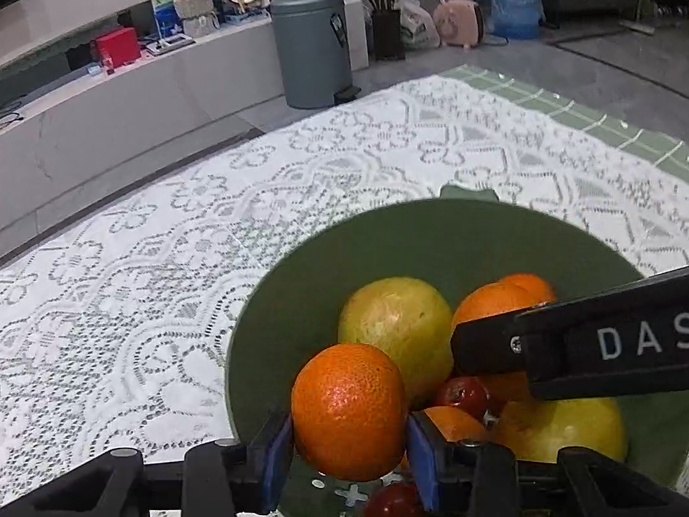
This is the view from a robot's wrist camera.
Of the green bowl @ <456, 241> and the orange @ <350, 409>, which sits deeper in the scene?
the green bowl

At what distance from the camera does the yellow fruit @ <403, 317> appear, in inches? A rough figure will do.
about 9 inches

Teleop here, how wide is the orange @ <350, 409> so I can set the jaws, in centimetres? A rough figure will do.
about 4 centimetres

